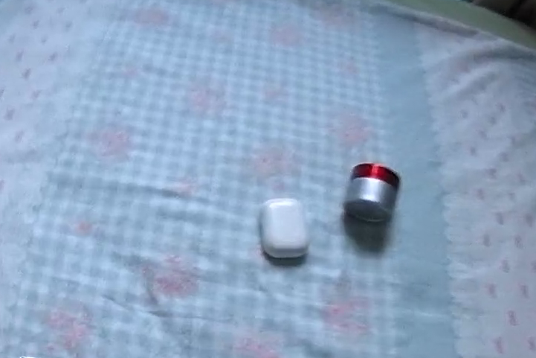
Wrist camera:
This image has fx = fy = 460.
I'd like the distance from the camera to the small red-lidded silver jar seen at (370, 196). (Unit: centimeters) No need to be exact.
Approx. 42 centimeters
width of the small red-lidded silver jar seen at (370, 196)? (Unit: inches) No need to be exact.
Approx. 2 inches
